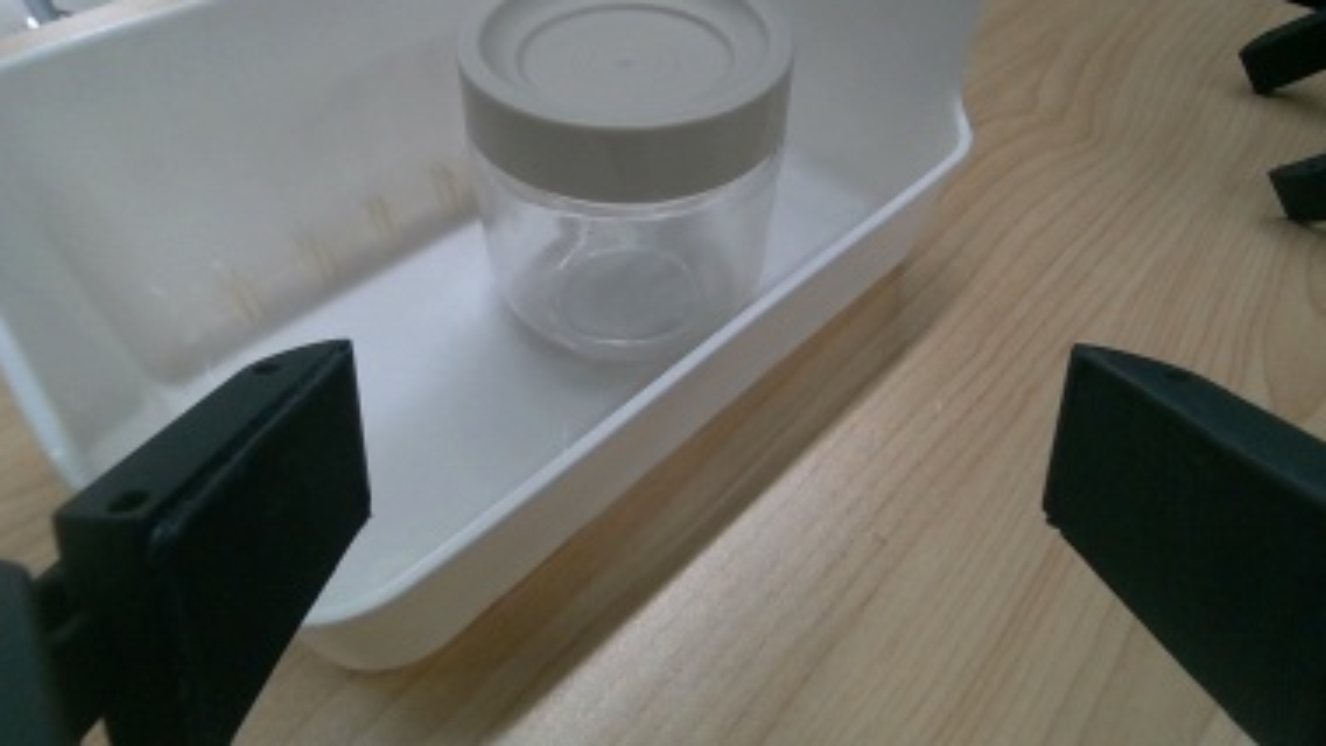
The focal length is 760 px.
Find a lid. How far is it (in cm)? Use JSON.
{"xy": [621, 61], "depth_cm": 18.1}
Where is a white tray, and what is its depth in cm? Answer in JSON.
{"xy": [183, 176], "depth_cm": 20.1}
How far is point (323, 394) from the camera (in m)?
0.083
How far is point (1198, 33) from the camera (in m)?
0.371
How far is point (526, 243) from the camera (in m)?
0.184
